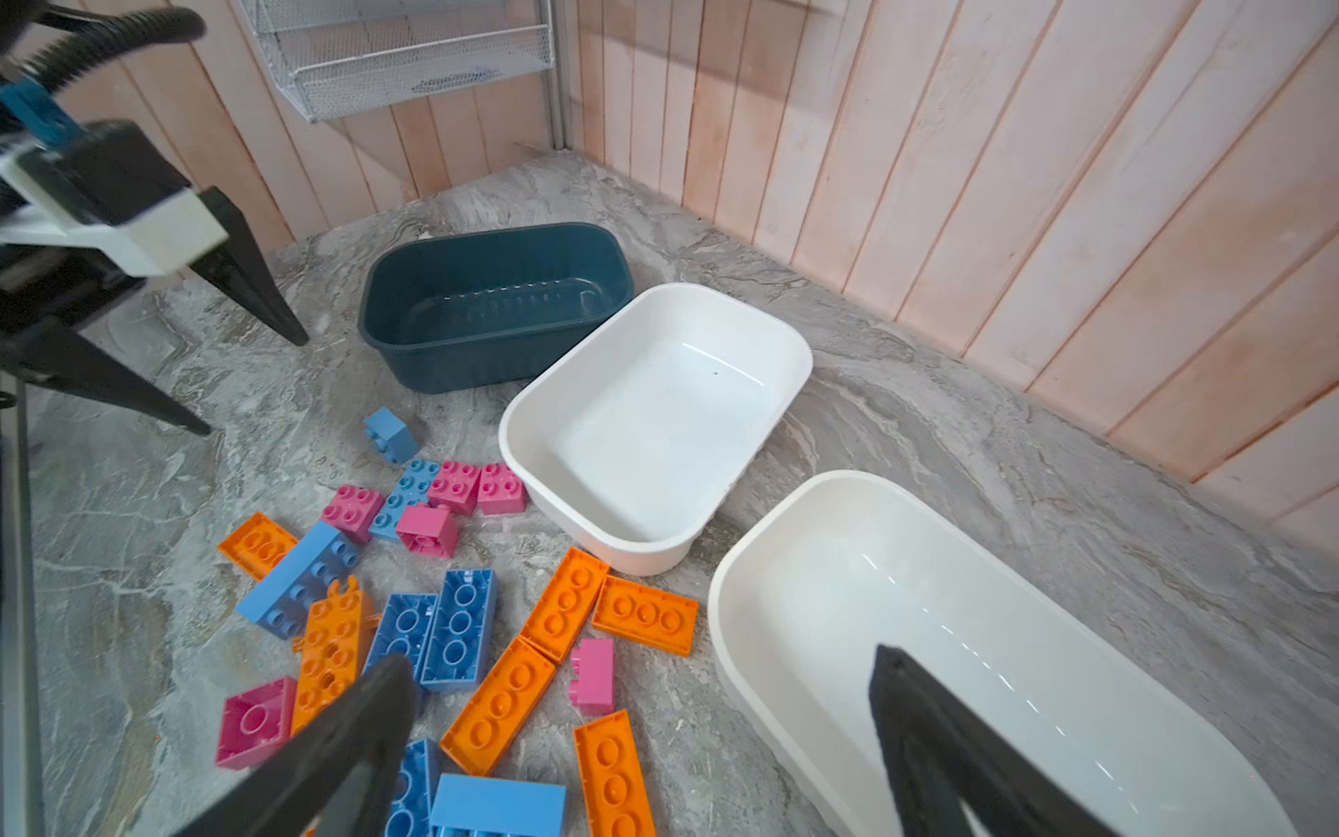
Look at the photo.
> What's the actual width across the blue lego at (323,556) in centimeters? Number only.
3.3
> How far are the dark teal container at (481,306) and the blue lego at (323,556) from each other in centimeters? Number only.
28.6
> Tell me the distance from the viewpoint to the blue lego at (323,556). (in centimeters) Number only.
31.1
